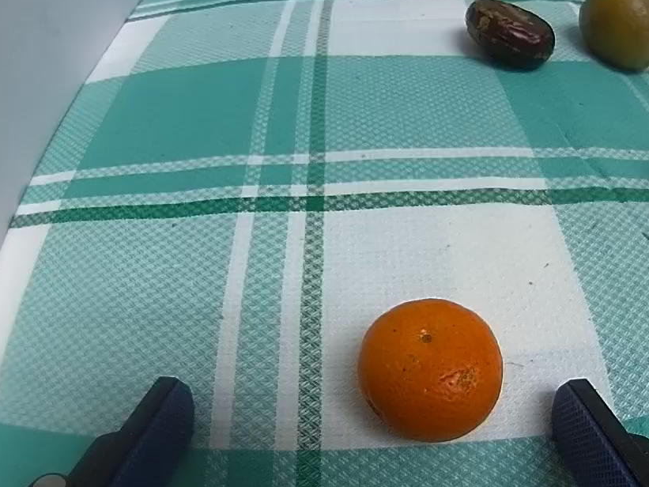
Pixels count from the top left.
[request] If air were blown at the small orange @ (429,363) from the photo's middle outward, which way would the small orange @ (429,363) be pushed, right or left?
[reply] right
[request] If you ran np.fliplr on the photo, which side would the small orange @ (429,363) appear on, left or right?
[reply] left
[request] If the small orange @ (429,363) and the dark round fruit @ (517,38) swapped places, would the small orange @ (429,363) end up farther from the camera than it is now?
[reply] yes
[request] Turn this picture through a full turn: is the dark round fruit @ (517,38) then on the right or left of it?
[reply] right
